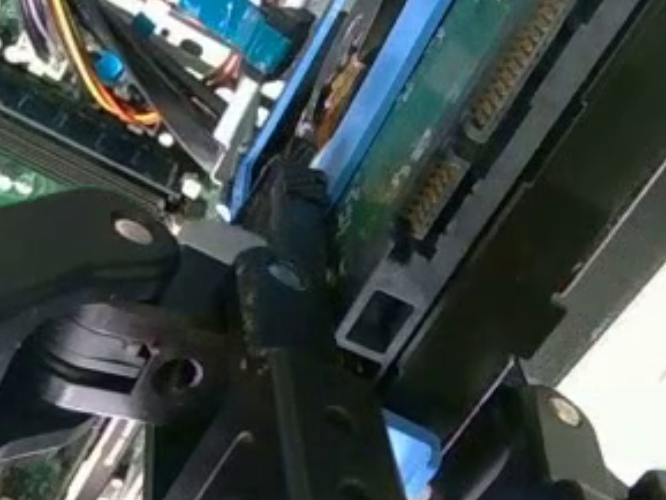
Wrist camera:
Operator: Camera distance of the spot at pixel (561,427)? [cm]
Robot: 11.7
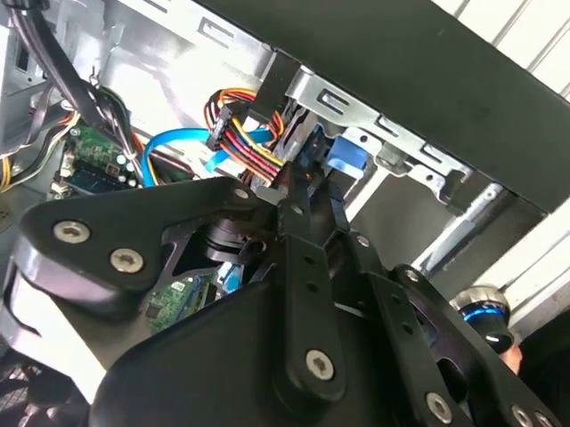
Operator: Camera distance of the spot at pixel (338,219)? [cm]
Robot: 13.2
